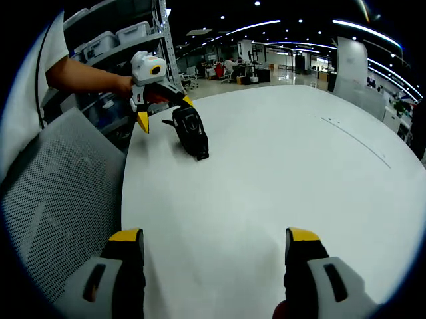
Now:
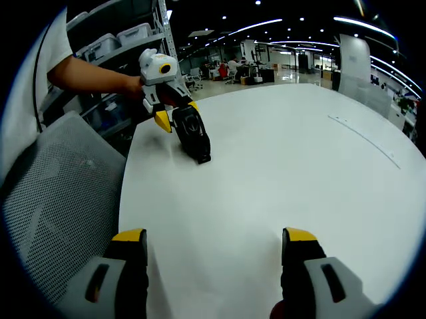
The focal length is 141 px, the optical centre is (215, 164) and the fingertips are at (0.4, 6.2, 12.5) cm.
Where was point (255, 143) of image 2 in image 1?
[250, 143]
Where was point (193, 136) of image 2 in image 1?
[192, 134]
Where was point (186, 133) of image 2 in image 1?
[186, 131]
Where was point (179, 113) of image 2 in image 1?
[180, 113]
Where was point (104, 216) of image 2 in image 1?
[106, 213]
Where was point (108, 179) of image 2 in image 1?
[108, 176]
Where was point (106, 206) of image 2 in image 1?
[107, 202]
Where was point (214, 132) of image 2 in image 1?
[212, 131]
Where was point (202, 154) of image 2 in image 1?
[201, 152]
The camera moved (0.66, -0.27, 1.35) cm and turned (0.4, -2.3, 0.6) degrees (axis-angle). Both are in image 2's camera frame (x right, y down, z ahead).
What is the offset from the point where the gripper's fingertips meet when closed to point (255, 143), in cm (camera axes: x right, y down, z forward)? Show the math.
Match in image 1: (250, 143)
Lens distortion: small
Corrected for the turn = (250, 143) rotated by (-0.4, 2.3, -0.6) degrees = (256, 143)
Shift in x = 256 − 255 = 1 px, too small to triangulate
Depth ≈ 25.8 cm
Right of the camera = (x − centre x) × depth / focal length = (255 − 215) × 25.8 / 141 = 7.3 cm
Down from the camera = (y − centre y) × depth / focal length = (143 − 164) × 25.8 / 141 = -3.8 cm
Offset = (right, down, depth) − fingertips = (7.3, -3.8, 25.8) − (0.4, 6.2, 12.5) = (6.9, -10.0, 13.3) cm
If I closed now, would that point be between the fingertips? no
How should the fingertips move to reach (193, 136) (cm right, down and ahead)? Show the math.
Match in image 1: (192, 134)
Lens distortion: small
Corrected for the turn = (192, 134) rotated by (-0.4, 2.3, -0.6) degrees = (198, 135)
Shift in x = 198 − 193 = 5 px, too small to triangulate
Depth ≈ 22.6 cm
Right of the camera ≈ -3.7 cm
Down from the camera ≈ -4.5 cm
Offset = (right, down, depth) − fingertips = (-3.7, -4.5, 22.6) − (0.4, 6.2, 12.5) = (-4.1, -10.7, 10.1) cm
If I closed now, would that point be between the fingertips? no
